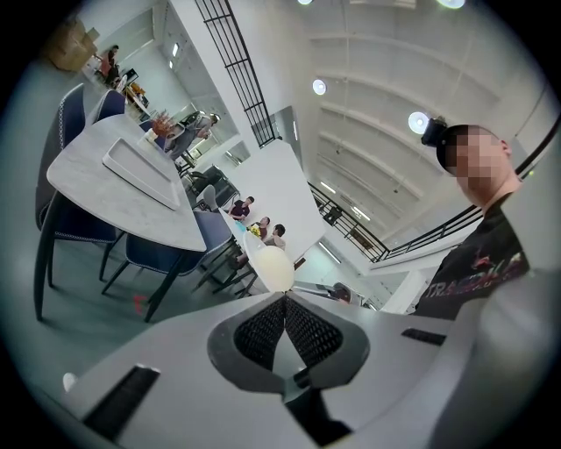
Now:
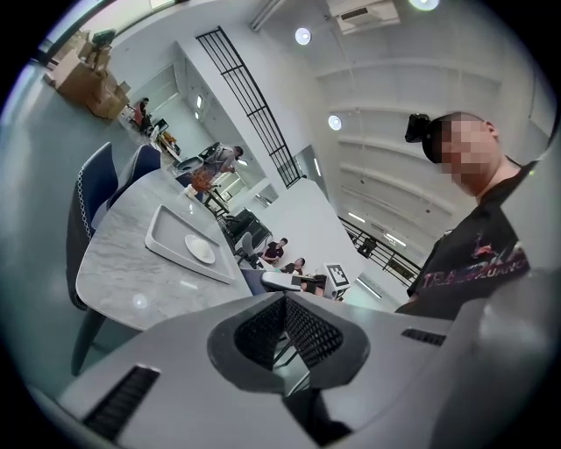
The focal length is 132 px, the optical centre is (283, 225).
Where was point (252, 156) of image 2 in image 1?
[226, 110]
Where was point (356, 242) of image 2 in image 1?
[323, 209]
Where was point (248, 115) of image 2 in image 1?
[226, 66]
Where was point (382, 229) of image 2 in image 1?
[350, 202]
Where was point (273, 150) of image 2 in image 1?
[249, 106]
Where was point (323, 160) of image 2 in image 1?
[302, 124]
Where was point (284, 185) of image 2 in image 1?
[257, 144]
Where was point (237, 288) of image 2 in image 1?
[183, 216]
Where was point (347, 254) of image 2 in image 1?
[311, 217]
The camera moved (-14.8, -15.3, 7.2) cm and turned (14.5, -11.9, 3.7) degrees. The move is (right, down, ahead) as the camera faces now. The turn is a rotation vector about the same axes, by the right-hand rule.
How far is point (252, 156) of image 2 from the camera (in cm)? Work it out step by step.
Match in image 1: (226, 110)
Lens distortion: too large to triangulate
Depth ≈ 403.1 cm
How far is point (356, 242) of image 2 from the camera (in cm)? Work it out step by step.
Match in image 1: (323, 209)
Lens distortion: too large to triangulate
Depth ≈ 466.5 cm
